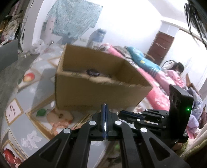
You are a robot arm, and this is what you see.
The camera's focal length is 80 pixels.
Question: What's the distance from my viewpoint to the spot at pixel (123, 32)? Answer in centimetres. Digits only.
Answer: 203.6

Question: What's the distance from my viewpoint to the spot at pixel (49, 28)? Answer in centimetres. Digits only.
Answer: 123.3

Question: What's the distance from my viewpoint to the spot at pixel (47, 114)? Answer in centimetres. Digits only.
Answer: 15.6

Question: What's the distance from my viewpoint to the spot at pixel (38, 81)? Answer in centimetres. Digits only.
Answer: 21.6

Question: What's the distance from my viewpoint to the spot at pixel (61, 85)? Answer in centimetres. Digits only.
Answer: 13.4

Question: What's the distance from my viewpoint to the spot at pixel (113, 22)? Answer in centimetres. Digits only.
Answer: 176.3

